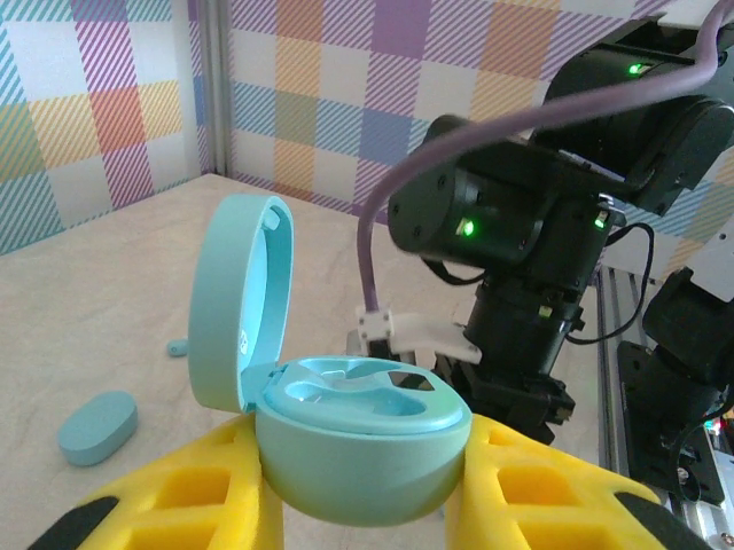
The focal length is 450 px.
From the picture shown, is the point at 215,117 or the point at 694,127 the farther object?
the point at 215,117

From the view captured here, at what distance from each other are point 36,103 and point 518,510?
2.335 ft

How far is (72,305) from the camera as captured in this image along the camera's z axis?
19.35 inches

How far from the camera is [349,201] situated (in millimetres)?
856

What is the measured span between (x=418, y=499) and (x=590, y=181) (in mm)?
199

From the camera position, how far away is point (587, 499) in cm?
6.3

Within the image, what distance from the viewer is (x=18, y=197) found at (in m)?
0.58

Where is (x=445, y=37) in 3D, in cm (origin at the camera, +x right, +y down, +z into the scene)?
(12.6, -35.6, 66.4)

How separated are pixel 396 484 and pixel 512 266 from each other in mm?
185

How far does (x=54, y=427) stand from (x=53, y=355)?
0.09 meters

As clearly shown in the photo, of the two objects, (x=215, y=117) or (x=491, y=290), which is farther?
(x=215, y=117)

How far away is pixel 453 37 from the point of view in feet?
2.17

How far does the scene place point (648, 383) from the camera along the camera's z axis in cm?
43.2

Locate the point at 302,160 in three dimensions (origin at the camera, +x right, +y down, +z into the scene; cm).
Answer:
(-11.1, -22.1, 85.8)

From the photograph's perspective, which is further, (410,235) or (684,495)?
(684,495)

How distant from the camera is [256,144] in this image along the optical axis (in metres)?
0.88

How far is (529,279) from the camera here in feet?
0.81
